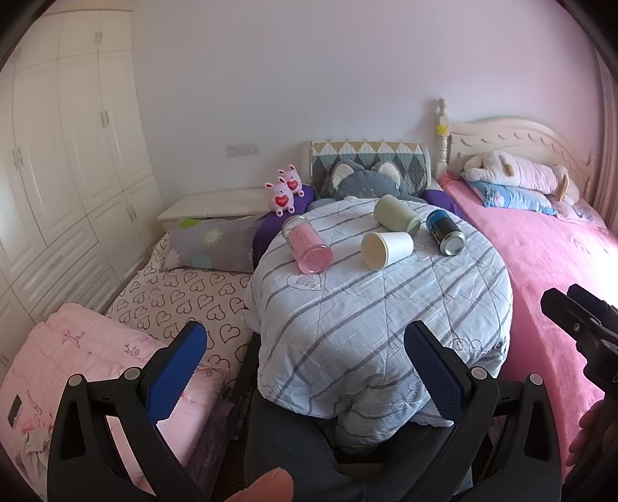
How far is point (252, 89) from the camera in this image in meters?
1.268

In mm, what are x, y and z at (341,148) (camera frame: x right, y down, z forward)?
(219, -602, 1256)

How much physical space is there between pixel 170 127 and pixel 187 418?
6.353 feet

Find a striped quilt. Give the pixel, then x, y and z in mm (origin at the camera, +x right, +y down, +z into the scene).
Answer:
[386, 309], at (135, 89, 364)

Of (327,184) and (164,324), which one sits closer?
(164,324)

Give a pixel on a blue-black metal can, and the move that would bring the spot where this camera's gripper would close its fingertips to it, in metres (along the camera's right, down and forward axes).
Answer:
[444, 232], offset (0.298, -0.080, 0.306)

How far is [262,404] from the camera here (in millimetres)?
420

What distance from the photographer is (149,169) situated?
1698 mm

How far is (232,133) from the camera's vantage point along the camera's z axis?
1.476m

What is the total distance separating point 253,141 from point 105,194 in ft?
3.940

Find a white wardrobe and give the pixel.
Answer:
(58, 154)

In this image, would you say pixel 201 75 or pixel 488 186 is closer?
pixel 488 186

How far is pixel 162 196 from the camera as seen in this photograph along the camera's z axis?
74.90 inches

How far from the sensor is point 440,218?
47.1cm

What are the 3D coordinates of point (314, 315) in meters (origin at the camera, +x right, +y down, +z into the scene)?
(0.018, 0.098, 0.369)

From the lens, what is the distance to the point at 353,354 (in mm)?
313

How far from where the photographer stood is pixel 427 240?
507 millimetres

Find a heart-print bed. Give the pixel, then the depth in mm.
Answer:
(181,297), 1060 mm

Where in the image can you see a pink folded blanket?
(69, 363)

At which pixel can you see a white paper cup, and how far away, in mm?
(387,250), 403 mm

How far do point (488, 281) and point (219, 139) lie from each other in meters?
1.752

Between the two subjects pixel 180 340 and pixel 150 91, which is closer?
pixel 180 340

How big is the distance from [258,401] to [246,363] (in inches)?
15.20
